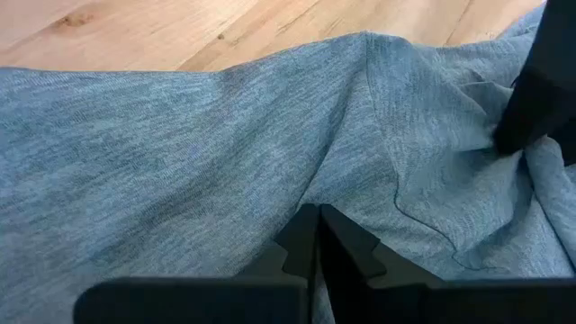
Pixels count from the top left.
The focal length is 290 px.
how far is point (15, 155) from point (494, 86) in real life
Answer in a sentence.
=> Measured in 3D, the distance from point (494, 86) to point (15, 155) is 20 centimetres.
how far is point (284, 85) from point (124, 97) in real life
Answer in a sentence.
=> Measured in 3D, the distance from point (124, 97) to point (284, 85) is 6 centimetres.
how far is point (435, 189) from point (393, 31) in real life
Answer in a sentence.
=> Measured in 3D, the distance from point (393, 31) to point (435, 189) is 10 centimetres.
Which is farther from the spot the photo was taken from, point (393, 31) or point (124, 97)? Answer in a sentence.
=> Between point (393, 31) and point (124, 97), the one lying at greater depth is point (393, 31).
